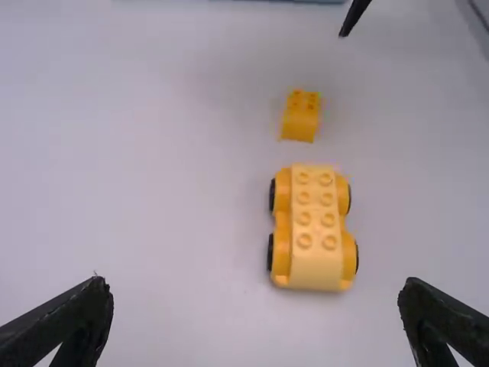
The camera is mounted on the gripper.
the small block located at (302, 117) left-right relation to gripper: right
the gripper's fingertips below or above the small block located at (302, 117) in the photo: below
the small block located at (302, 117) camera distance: 27.7 cm
